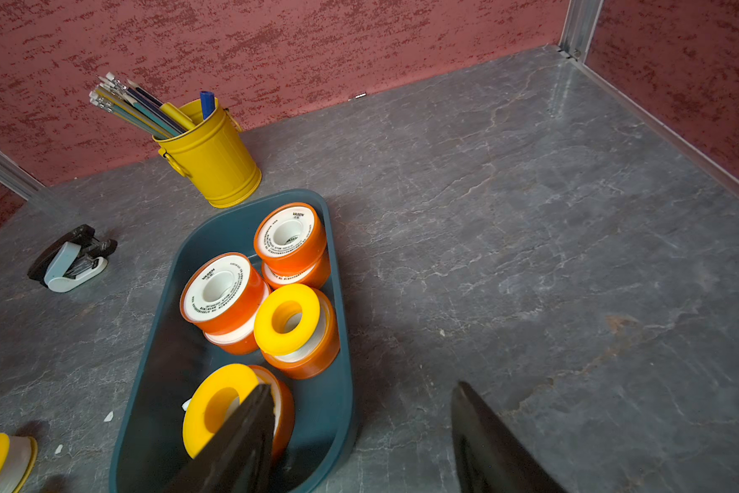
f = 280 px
From the fingertips, the distance to the orange sealing-tape roll near (303, 240) comes to 19.3 cm.
